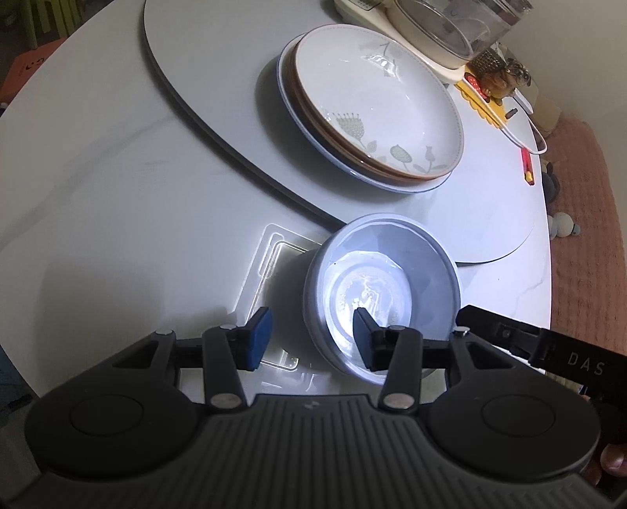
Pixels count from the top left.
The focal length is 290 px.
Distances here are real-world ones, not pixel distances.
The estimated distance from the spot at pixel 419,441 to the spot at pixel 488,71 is 60.6 centimeters.
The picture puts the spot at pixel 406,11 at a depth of 28.1 centimeters.
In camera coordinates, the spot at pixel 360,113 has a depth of 24.6 centimeters.
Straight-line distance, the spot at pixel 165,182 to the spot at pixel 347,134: 15.4 centimeters.
